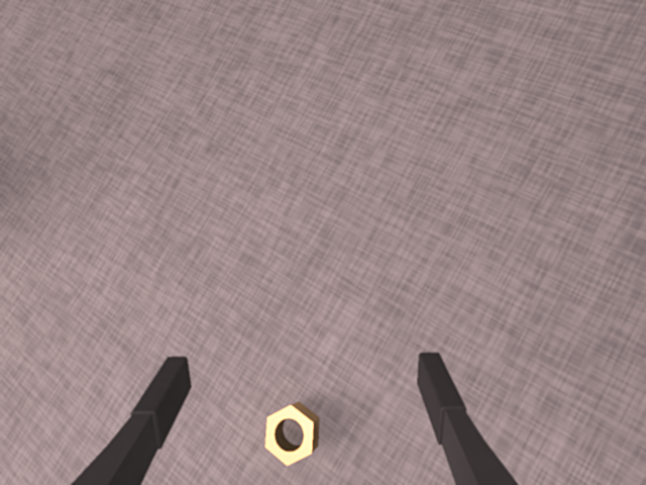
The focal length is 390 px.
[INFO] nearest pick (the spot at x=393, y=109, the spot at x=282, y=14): the spot at x=393, y=109
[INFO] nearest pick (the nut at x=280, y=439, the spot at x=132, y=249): the nut at x=280, y=439
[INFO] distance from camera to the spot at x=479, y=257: 21.6cm
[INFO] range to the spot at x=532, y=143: 22.1cm
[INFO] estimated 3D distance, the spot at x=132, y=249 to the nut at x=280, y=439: 16.2cm
